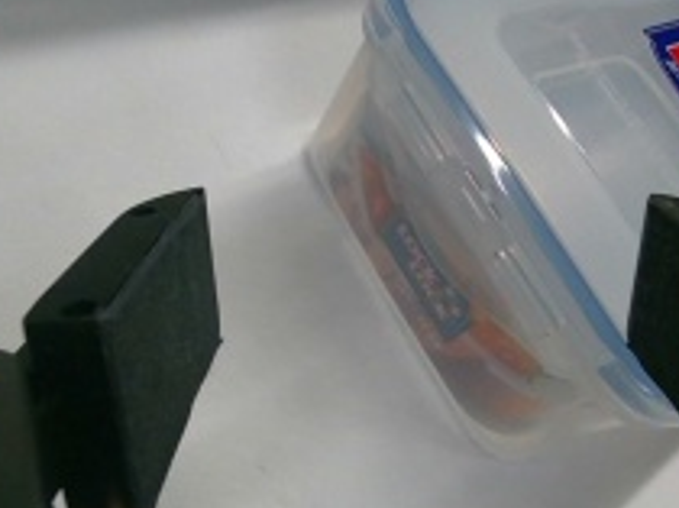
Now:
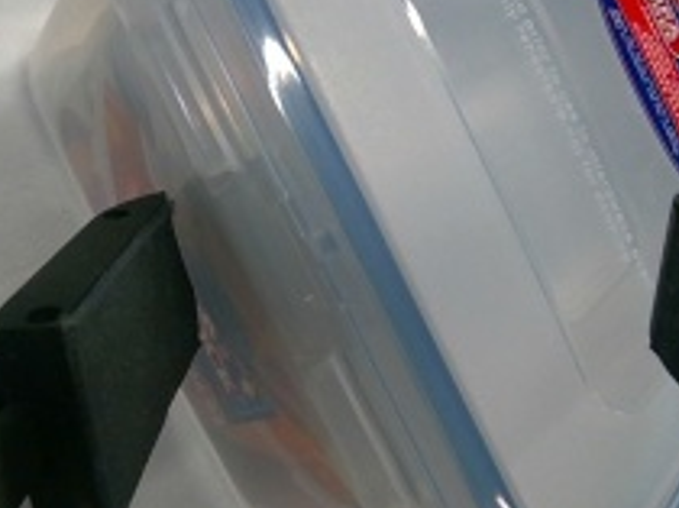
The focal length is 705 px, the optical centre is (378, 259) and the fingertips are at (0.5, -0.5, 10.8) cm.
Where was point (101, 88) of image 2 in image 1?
[357, 150]
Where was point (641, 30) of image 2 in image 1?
out of view
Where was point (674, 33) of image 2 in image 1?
out of view
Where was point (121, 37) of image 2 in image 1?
[372, 109]
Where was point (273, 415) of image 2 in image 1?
[472, 323]
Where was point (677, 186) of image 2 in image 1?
out of view
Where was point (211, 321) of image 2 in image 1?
[431, 271]
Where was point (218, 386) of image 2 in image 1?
[437, 318]
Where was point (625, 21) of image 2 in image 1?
out of view
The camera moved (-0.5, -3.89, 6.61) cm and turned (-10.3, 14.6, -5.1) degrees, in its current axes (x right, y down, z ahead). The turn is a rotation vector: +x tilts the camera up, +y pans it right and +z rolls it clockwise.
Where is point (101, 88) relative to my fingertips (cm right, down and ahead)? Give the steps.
Match in image 1: (357, 150)
Lens distortion: small
With the camera's turn undone = (357, 150) rotated by (10.3, -14.6, 5.1) degrees = (183, -3)
Disparity in y = -3 - 88 = -91 px
Pixels from centre = -3 - 259 = -262 px
Depth = (focal length * move down - pixels from centre * move ahead) / disparity = (705 * (-3.89) - (-262) * 6.61) / (-91) = (-2742.45 - (-1731.82)) / (-91) = -1010.63 / (-91) = 11.1 cm
Right of the camera = (x - centre x) * depth / focal length = (101 - 378) * 11.1 / 705 = -4.4 cm
Down from the camera = (y - centre y) * depth / focal length = (88 - 259) * 11.1 / 705 = -2.7 cm
Offset = (right, down, depth) - fingertips = (-4.4, -2.7, 11.1) - (0.5, -0.5, 10.8) = (-4.9, -2.2, 0.3) cm
Would closing now pinch that exact spot? no
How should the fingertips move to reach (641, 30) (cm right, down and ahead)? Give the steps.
Match in image 1: out of view, so can't triangulate
Depth ~ 13.5 cm
Right of the camera = (x - centre x) * depth / focal length = (641 - 378) * 13.5 / 705 = 5.0 cm
Down from the camera = (y - centre y) * depth / focal length = (30 - 259) * 13.5 / 705 = -4.4 cm
Offset = (right, down, depth) - fingertips = (5.0, -4.4, 13.5) - (0.5, -0.5, 10.8) = (4.5, -3.9, 2.7) cm
Would closing now pinch that exact spot? no
